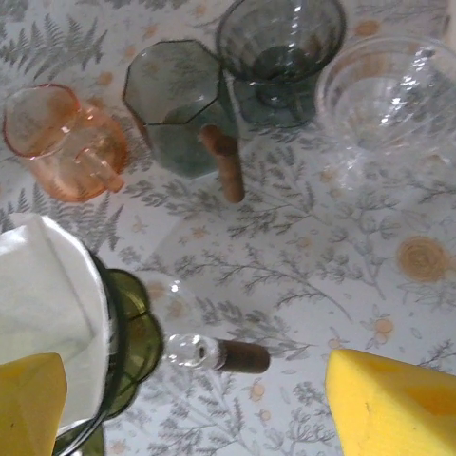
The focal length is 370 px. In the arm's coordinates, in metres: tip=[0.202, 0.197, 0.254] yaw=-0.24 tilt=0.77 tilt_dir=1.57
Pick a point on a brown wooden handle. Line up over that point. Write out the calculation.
Brown wooden handle: pixel (243, 355)
Going straight down, the gripper lands at: (251, 353)
Gap right in the picture ≈ -0.005 m
Gap up in the picture ≈ -0.002 m
Picture right, in the arm's axes = (cos(yaw), sin(yaw)) = (cos(-0.24), sin(-0.24)) = (0.971, -0.238)
Picture up, in the arm's axes = (-sin(yaw), cos(yaw)) = (0.238, 0.971)
Move = gap right · picture right + gap up · picture up = -0.005 · (0.971, -0.238) + (-0.002) · (0.238, 0.971) = (-0.005, -0.001) m
Target = tip + move = (0.202, 0.197) + (-0.005, -0.001) = (0.197, 0.196) m
Distance to move = √((-0.005)² + (-0.001)²) = 0.005 m
Already lined up (within 0.02 m)? 0.005 < 0.02, so yes
